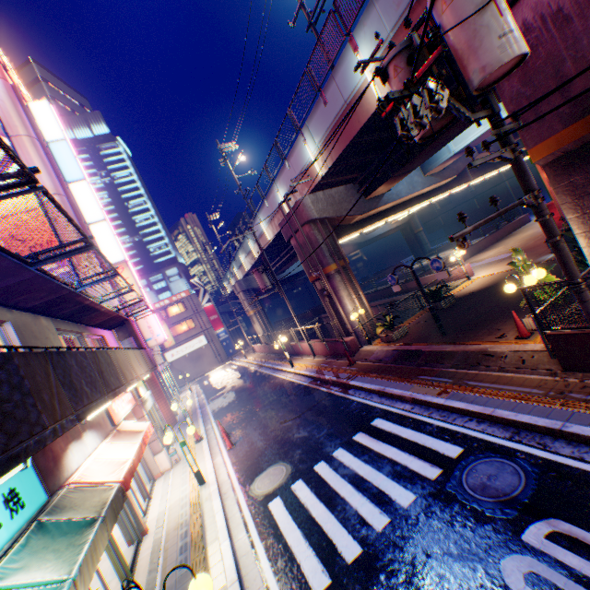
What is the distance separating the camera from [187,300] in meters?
46.1

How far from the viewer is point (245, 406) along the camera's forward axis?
1775 centimetres

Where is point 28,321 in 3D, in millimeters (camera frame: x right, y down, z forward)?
(-6976, 687, 7711)

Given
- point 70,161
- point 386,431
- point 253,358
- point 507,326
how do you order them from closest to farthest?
1. point 386,431
2. point 507,326
3. point 70,161
4. point 253,358

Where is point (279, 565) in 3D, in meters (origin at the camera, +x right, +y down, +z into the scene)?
(-0.30, 5.38, 5.87)

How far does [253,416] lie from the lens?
15.2m

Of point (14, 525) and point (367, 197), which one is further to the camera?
point (367, 197)

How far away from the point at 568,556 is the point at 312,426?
781 cm

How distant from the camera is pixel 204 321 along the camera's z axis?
4644 centimetres

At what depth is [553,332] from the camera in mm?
6883

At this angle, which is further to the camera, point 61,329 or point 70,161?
point 70,161

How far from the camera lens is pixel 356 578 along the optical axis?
4918 millimetres

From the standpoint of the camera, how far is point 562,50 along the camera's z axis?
594cm

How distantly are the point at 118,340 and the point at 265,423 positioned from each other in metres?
9.85

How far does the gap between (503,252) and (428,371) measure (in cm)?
1837

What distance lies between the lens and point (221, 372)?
3675 centimetres

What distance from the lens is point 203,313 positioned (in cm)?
4659

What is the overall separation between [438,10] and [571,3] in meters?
3.36

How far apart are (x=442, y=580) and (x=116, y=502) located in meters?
5.40

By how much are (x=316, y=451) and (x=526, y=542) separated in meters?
5.80

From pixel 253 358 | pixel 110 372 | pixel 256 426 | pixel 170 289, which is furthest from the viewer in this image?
pixel 170 289

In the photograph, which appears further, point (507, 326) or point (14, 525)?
point (507, 326)

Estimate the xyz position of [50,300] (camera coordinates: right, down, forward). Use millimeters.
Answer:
(-6663, 163, 8031)
